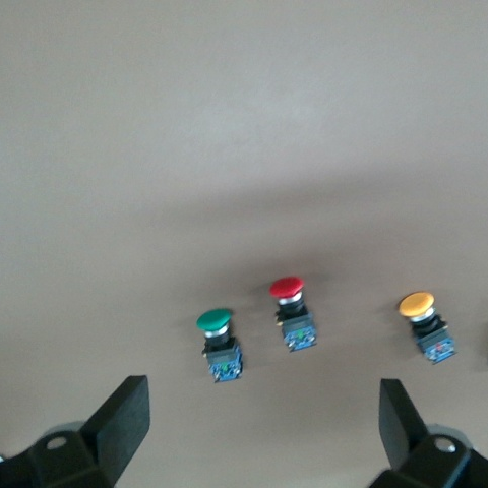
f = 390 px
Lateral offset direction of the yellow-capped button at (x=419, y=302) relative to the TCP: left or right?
right
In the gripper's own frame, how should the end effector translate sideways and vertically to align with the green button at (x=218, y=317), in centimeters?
left by 7.2 cm; down by 5.3 cm
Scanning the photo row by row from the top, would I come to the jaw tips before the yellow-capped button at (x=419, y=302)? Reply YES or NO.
NO
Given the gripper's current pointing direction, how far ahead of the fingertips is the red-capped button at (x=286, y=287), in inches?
about 10.6 in
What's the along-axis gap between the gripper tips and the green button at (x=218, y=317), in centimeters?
about 27.5 cm
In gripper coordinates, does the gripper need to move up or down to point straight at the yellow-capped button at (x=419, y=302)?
down
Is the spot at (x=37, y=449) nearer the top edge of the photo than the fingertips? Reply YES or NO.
NO
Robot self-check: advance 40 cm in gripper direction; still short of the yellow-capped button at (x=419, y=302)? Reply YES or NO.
NO
